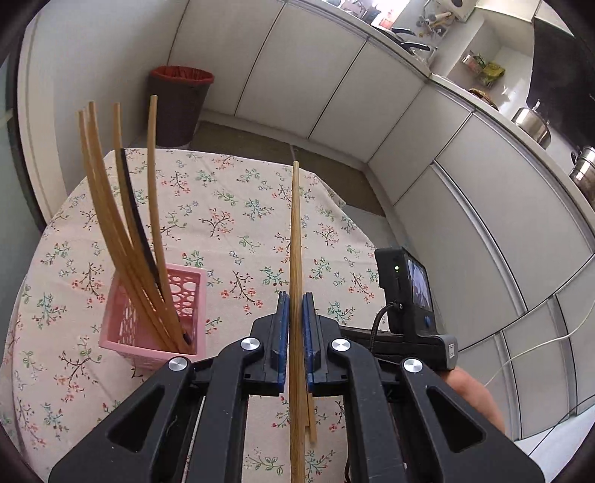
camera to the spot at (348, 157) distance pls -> Roughly 49.7 inches
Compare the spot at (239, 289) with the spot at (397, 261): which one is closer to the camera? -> The spot at (397, 261)
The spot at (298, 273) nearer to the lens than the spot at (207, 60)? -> Yes
